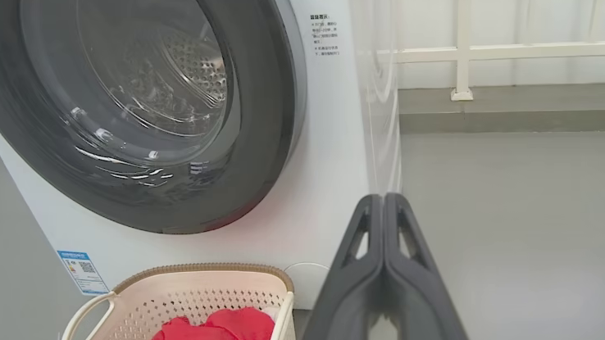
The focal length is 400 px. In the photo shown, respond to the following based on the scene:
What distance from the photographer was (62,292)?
952 mm

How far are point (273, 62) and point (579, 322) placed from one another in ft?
2.089

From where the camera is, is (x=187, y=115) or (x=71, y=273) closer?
(x=187, y=115)

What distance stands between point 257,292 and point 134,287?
19.9 centimetres

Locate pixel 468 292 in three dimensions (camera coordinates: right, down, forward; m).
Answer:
(0.307, 0.230, 0.713)

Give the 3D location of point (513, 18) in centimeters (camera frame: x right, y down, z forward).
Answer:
(71.7, -52.3, 128.5)

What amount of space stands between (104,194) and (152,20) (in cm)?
26.8

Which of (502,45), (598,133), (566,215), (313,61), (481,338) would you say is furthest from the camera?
(502,45)

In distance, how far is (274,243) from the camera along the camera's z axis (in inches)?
25.94

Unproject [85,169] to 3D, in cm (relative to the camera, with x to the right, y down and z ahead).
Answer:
(-31.7, -0.1, 65.3)

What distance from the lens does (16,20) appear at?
59.1cm

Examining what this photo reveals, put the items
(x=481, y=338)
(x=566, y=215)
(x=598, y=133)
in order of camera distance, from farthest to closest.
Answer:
(x=598, y=133) → (x=566, y=215) → (x=481, y=338)

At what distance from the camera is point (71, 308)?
0.902 m

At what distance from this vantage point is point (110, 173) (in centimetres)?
65.1

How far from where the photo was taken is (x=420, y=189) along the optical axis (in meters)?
1.046

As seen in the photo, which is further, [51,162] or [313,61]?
[51,162]

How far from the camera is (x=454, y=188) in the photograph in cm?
102.7

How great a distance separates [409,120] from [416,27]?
34.7cm

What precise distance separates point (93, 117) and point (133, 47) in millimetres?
147

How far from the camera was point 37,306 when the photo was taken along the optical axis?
0.927m

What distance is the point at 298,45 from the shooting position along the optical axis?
0.477 metres

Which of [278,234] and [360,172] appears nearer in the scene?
[360,172]

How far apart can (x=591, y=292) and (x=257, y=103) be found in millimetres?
666
